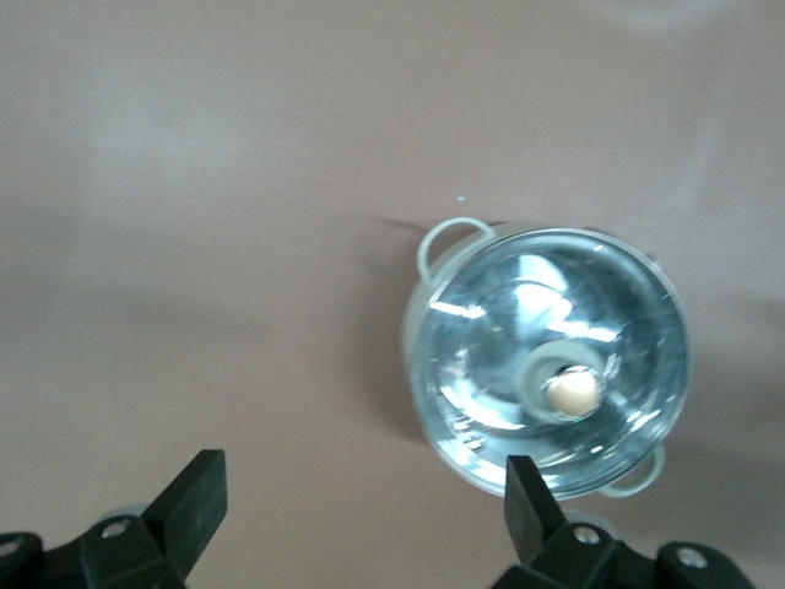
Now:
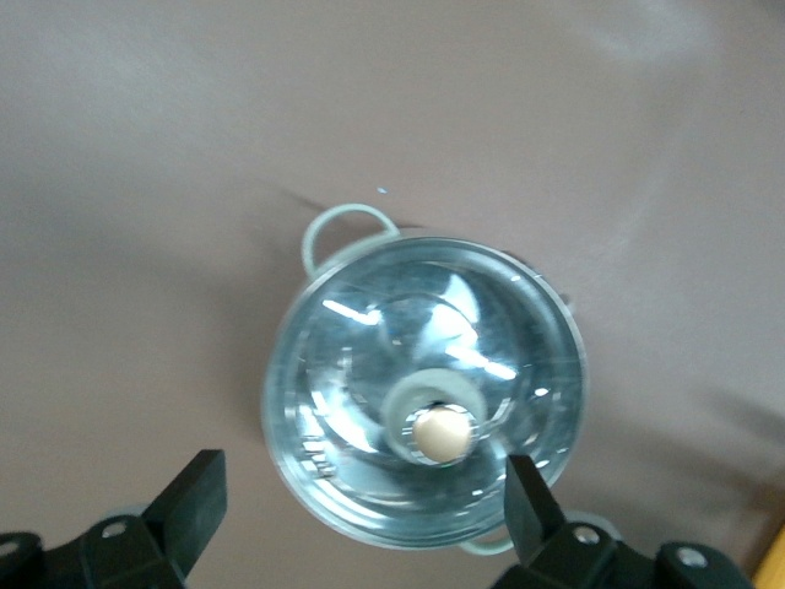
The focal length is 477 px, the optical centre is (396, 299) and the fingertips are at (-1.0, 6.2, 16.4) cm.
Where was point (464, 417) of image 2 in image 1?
[588, 374]
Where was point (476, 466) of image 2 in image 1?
[605, 416]
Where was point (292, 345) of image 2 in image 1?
[425, 350]
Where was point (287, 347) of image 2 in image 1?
[422, 354]
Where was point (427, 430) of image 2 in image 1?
[561, 393]
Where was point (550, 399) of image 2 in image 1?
[655, 349]
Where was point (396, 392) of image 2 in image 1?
[524, 367]
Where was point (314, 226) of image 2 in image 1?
[424, 245]
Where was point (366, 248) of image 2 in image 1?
[470, 253]
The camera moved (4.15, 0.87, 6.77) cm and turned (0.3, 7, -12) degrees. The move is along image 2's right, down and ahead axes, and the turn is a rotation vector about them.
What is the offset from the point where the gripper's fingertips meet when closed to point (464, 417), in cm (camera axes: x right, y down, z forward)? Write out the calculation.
Match in image 1: (588, 374)
Lens distortion: small
Without the rotation = (588, 374) rotated by (-0.3, -7, 12) degrees = (505, 405)
Parallax in x = 505 - 464 = 41 px
Pixels from centre = 505 - 396 = 109 px
Depth = (focal length * move right - pixels from centre * move ahead) / parallax = (477 * 4.15 - 109 * 6.77) / 41 = (1979.55 - 737.93) / 41 = 1241.62 / 41 = 30.3 cm
Right of the camera = (x - centre x) * depth / focal length = (464 - 396) * 30.3 / 477 = 4.3 cm
Down from the camera = (y - centre y) * depth / focal length = (417 - 299) * 30.3 / 477 = 7.5 cm
Offset = (right, down, depth) - fingertips = (4.3, 7.5, 30.3) - (-1.0, 6.2, 16.4) = (5.3, 1.3, 13.9) cm
Between the fingers? no
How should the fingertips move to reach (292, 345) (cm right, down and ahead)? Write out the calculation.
Match in image 1: (425, 350)
Lens distortion: small
Without the rotation = (425, 350) rotated by (-0.3, -7, 12) degrees = (356, 351)
Parallax in x = 356 - 292 = 64 px
Pixels from centre = 356 - 396 = -40 px
Depth = (focal length * move right - pixels from centre * move ahead) / parallax = (477 * 4.15 - (-40) * 6.77) / 64 = (1979.55 - (-270.8)) / 64 = 2250.35 / 64 = 35.2 cm
Right of the camera = (x - centre x) * depth / focal length = (292 - 396) * 35.2 / 477 = -7.7 cm
Down from the camera = (y - centre y) * depth / focal length = (345 - 299) * 35.2 / 477 = 3.4 cm
Offset = (right, down, depth) - fingertips = (-7.7, 3.4, 35.2) - (-1.0, 6.2, 16.4) = (-6.7, -2.8, 18.8) cm
Between the fingers? no
